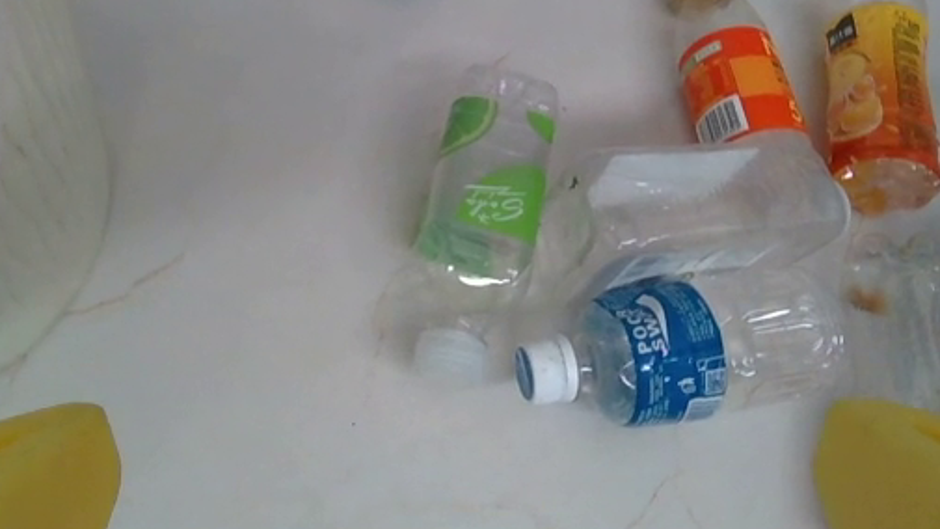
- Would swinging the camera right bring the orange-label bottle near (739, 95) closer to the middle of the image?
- yes
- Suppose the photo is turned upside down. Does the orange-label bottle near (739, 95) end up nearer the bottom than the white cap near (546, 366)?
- yes
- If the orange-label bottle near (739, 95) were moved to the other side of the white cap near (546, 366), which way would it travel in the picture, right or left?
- left
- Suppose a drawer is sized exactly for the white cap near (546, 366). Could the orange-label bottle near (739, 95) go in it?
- no
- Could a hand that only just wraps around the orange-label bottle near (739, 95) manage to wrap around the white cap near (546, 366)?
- yes
